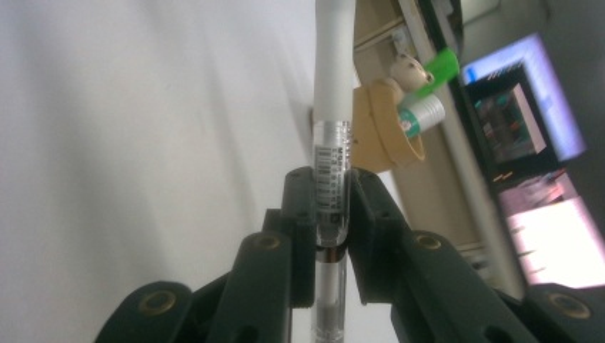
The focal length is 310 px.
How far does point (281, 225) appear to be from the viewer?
0.077 metres

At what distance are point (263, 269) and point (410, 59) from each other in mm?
225

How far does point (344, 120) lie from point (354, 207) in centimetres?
2.6

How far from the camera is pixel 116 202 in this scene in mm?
118

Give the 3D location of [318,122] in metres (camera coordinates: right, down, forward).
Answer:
(0.005, -0.015, 0.092)

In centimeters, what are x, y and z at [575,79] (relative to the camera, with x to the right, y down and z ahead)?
(260.9, -88.6, 292.2)

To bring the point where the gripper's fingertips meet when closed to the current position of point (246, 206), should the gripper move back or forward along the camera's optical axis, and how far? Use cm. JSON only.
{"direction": "forward", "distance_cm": 6.6}

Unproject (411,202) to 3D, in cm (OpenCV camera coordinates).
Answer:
(55.2, 14.8, 154.5)

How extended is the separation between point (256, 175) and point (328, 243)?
0.109m

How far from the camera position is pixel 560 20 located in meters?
2.970

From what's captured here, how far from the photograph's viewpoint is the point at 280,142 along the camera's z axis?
0.758 ft

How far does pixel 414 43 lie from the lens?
1.396 metres

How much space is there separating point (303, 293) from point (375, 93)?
202 mm

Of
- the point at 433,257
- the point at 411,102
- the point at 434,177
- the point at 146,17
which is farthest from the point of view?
the point at 434,177

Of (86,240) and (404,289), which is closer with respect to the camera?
(404,289)

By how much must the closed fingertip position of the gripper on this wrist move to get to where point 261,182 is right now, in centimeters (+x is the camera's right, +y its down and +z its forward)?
(-3.4, -0.2, 8.5)

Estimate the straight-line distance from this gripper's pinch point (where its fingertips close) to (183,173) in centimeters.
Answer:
7.5

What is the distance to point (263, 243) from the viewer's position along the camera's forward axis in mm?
70

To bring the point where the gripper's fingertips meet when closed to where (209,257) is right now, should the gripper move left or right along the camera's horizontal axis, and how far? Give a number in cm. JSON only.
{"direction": "left", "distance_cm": 5.3}

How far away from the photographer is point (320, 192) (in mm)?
94

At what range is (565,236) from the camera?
5.184 ft

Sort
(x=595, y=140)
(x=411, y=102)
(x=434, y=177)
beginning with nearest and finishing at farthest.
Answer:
(x=411, y=102) → (x=434, y=177) → (x=595, y=140)

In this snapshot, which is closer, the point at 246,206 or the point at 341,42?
the point at 341,42

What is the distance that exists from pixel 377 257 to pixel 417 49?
1524 millimetres

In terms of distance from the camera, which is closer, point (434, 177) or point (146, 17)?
point (146, 17)

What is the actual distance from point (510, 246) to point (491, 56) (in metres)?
2.771

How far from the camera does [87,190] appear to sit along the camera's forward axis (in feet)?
0.363
